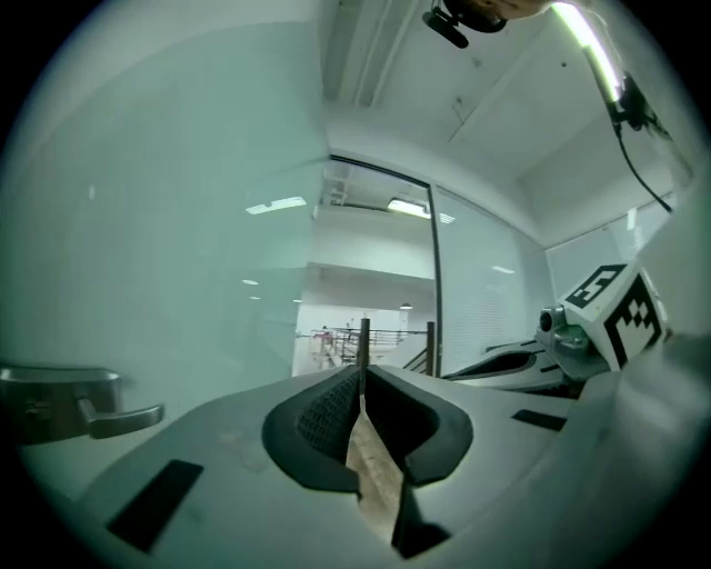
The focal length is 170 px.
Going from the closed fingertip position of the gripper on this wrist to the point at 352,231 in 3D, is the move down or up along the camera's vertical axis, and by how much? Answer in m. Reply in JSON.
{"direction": "up", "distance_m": 1.021}

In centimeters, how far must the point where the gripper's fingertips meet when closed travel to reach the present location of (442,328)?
106.0

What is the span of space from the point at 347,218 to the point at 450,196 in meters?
2.112

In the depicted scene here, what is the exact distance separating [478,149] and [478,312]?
2.479 metres

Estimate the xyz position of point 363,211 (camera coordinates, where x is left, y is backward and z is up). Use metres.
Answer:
(-0.107, -3.205, 1.428)

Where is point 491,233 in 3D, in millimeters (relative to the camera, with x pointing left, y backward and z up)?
(-1340, -1402, 497)

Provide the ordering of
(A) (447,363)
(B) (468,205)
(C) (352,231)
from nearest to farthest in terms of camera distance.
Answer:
(A) (447,363)
(B) (468,205)
(C) (352,231)

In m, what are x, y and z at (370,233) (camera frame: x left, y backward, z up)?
(-0.231, -3.152, 0.947)

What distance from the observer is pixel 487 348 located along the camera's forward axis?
1097mm

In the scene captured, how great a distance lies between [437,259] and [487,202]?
3.868 feet

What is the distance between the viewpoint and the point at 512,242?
1.495 m

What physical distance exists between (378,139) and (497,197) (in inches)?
62.59

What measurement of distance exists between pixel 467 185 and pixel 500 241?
0.691m

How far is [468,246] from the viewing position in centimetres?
125.2

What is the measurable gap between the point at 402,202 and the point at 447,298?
1.752m

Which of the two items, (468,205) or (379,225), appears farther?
(379,225)

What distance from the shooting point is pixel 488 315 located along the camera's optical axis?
1170mm

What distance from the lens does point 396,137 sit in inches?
52.81

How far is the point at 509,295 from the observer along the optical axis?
130.0 cm

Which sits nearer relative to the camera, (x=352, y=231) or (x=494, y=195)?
(x=494, y=195)

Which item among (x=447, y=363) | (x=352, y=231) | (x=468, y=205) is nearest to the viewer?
(x=447, y=363)

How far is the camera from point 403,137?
4.509ft

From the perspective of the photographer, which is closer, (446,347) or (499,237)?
(446,347)

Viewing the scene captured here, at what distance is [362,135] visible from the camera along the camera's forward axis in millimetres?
1234

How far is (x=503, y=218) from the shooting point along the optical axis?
152.1 cm

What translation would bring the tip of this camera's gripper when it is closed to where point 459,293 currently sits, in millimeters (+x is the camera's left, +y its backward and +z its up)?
(-727, -1009, -26)
